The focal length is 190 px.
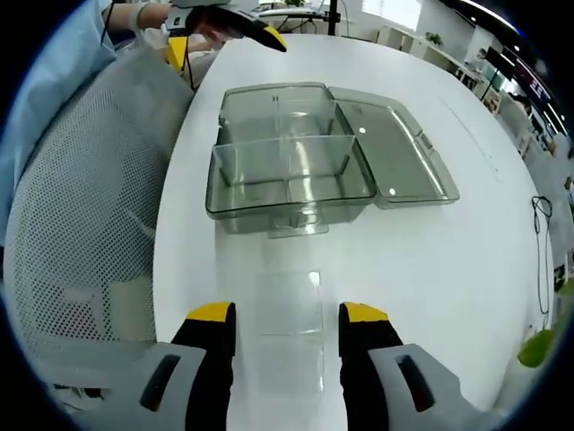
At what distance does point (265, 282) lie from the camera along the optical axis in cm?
14.1

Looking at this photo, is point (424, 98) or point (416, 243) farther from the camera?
point (424, 98)

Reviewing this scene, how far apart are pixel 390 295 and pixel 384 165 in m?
0.115

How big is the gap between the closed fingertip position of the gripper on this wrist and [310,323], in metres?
0.021

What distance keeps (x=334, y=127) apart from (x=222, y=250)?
159mm

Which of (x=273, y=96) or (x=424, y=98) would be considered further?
(x=424, y=98)

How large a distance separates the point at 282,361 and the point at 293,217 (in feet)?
0.361

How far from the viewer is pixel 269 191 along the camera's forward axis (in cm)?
17.0

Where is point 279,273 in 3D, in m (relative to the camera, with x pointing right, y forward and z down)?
(-0.006, 0.143, 0.042)

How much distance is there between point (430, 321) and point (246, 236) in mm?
189

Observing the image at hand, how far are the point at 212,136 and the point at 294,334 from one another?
0.227 metres

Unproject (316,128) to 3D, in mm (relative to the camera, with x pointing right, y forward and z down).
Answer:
(34, 206, -108)

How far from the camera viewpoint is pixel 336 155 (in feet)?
0.503

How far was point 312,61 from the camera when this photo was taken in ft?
1.016

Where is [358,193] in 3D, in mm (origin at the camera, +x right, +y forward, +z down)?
(55, 140, -20)

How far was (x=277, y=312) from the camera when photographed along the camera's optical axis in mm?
131

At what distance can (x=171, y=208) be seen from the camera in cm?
16.6

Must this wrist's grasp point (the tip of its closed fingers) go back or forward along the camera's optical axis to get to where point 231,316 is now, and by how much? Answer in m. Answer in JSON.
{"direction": "back", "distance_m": 0.035}

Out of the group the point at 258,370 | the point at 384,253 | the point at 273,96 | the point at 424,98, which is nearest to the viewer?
the point at 258,370

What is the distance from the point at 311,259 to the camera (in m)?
0.147

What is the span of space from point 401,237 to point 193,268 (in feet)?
0.615

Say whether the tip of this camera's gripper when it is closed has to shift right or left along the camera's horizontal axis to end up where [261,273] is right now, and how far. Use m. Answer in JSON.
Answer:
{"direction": "left", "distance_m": 0.024}

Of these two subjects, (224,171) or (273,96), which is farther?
(273,96)

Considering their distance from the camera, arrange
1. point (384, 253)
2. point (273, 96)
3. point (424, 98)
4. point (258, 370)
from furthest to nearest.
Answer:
point (424, 98) → point (273, 96) → point (384, 253) → point (258, 370)

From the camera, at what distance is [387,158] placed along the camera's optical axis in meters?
0.157

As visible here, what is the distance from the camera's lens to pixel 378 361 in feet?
0.164

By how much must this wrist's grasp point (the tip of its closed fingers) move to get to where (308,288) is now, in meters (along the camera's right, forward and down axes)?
(0.012, 0.013, -0.009)
